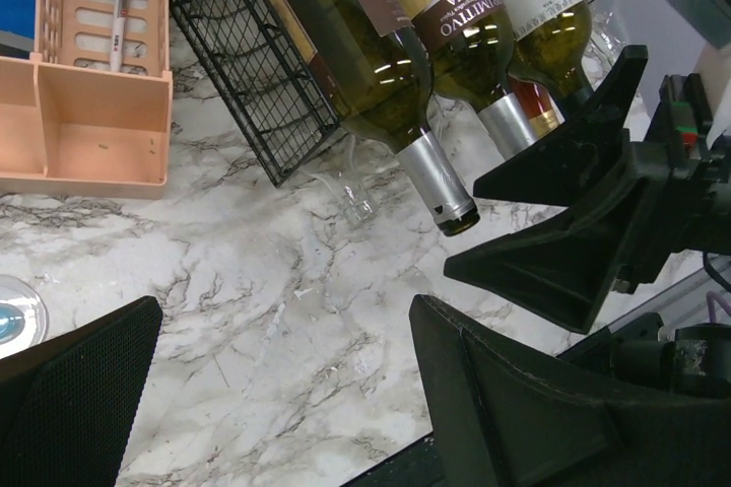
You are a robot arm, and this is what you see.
fingertips—the dark olive wine bottle near (x=550, y=22) distance? (Unit: centimetres) Answer: 33.4 cm
